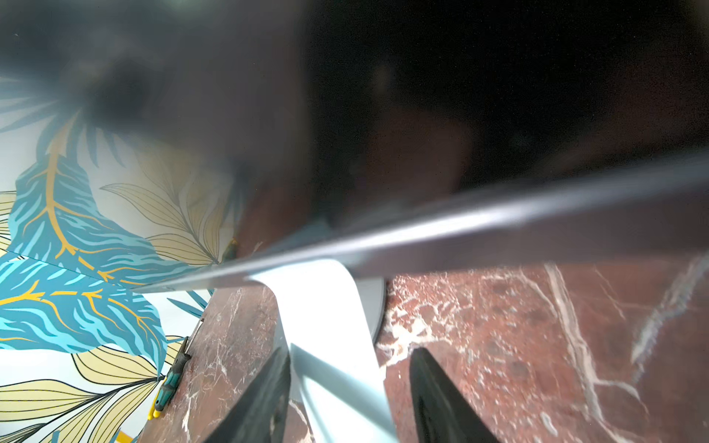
Prompt: 100 millimeters — is the spot at pixel (x=573, y=340) closer than that to the camera? Answer yes or no.
Response: No

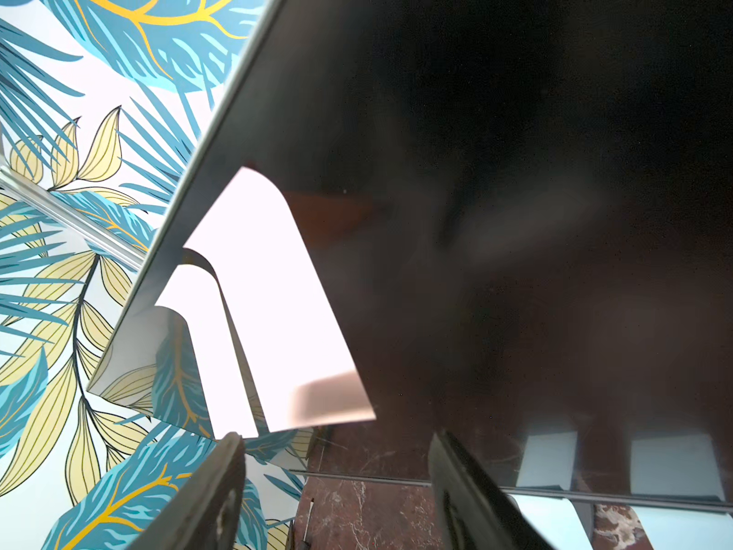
Prompt: 100 millimeters — is the spot at pixel (x=269, y=160) closer than that to the camera? Answer yes or no.
Response: Yes

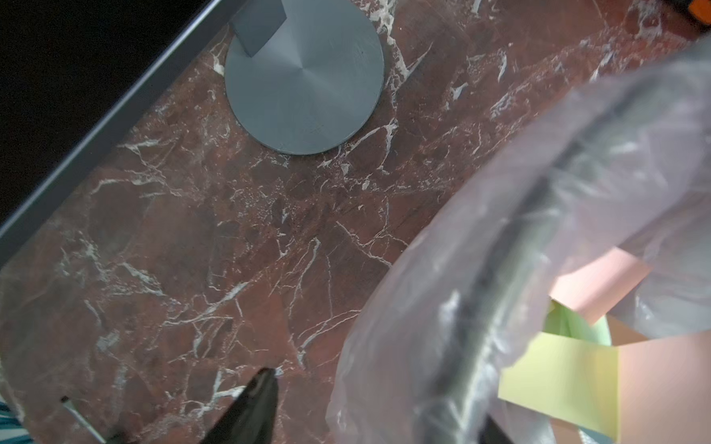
Prompt: 200 millimeters — is the spot at pixel (x=105, y=186) closer than that to the camera? Answer yes or no.
Response: No

